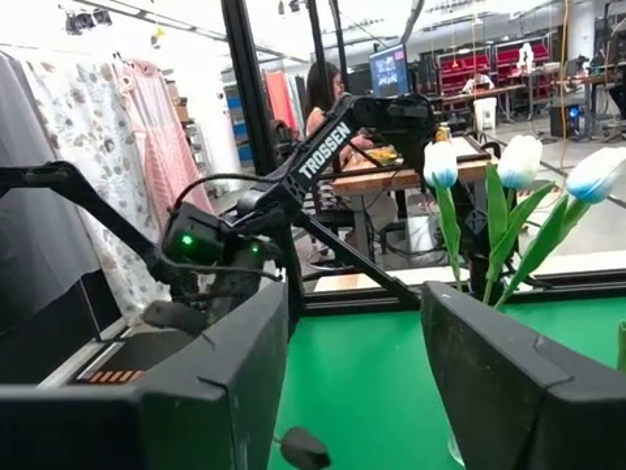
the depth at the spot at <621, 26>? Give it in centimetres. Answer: Roughly 514.2 centimetres.
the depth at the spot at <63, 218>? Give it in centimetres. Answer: Roughly 263.3 centimetres.
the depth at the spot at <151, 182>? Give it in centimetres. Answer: Roughly 340.7 centimetres.
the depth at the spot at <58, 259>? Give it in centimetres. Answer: Roughly 254.6 centimetres.
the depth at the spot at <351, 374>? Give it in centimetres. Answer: Roughly 68.7 centimetres.
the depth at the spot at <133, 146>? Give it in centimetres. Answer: Roughly 332.1 centimetres.
